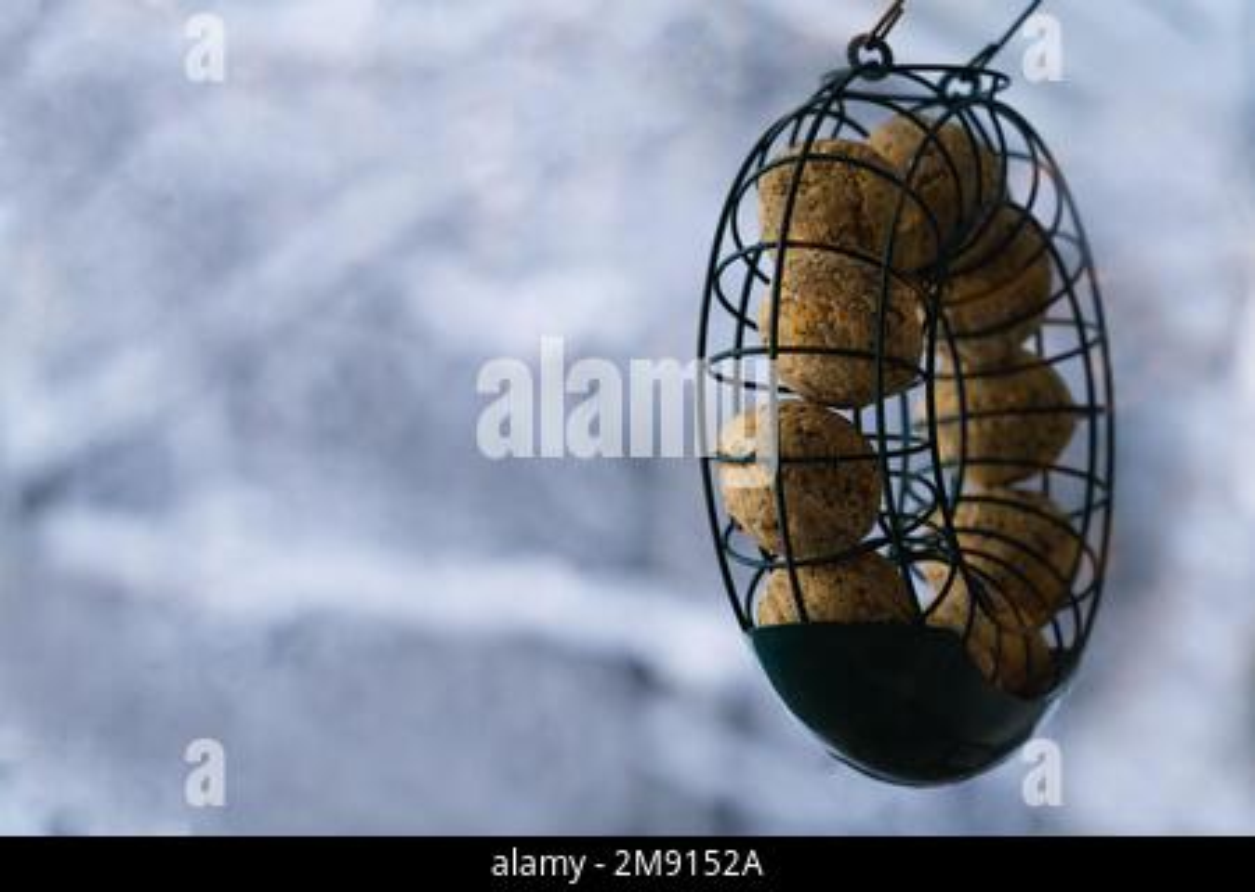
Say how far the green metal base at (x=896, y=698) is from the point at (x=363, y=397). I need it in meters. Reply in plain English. approx 0.54 m
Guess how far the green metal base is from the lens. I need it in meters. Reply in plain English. Looks like 0.88 m.
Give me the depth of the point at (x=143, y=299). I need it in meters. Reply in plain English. 1.33 m from the camera.
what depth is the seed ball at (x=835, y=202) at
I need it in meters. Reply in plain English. It's 0.92 m away.
